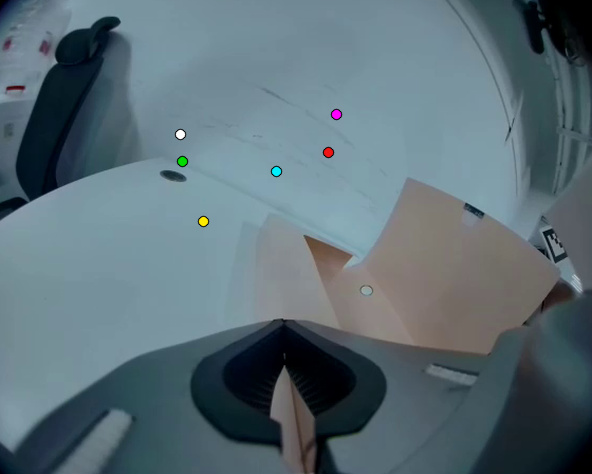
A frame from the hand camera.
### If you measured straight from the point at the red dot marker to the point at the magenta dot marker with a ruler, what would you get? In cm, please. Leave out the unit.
12.6

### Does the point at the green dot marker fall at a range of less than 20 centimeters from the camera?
no

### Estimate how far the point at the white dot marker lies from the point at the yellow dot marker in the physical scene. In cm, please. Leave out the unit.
35.2

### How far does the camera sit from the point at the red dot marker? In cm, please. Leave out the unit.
48.9

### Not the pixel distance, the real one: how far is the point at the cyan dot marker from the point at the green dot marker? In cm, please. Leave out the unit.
30.6

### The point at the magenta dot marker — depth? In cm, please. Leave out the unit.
43.0

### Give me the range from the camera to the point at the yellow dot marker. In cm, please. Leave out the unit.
26.6

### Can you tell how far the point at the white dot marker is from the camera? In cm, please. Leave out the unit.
36.8

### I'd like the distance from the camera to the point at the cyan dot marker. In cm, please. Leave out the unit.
49.1

